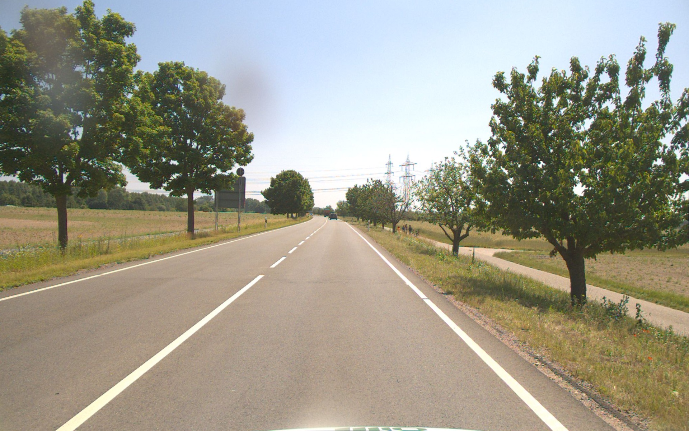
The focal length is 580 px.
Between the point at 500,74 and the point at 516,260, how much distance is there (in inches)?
960

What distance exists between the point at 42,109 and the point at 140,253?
5.51 meters

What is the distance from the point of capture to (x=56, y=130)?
18676 millimetres

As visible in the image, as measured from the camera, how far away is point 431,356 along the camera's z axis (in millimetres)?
6259

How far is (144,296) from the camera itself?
10.4 m

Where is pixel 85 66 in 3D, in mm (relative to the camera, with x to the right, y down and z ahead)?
(-10418, -5448, 22841)

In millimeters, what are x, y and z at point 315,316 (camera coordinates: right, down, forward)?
(-513, 1481, 8645)

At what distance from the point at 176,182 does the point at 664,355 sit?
3070 cm

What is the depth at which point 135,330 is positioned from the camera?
7469 millimetres

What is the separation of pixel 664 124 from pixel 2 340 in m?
12.7

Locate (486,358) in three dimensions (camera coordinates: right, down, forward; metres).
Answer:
(1.46, 1.49, 6.23)

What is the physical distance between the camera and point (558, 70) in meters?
13.4

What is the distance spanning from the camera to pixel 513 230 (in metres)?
15.1

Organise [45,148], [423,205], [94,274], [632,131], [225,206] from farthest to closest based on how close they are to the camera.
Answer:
[225,206] → [423,205] → [45,148] → [94,274] → [632,131]

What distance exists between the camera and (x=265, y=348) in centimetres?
659

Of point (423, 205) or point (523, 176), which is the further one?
point (423, 205)

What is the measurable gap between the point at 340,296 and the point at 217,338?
4005 mm

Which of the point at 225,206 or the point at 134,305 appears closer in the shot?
the point at 134,305

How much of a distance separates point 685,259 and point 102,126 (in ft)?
136

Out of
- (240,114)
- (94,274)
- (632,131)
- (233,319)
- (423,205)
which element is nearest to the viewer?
(233,319)

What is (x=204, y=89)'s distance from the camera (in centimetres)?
3461

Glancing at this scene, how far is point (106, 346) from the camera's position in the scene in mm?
6515

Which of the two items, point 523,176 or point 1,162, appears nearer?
point 523,176
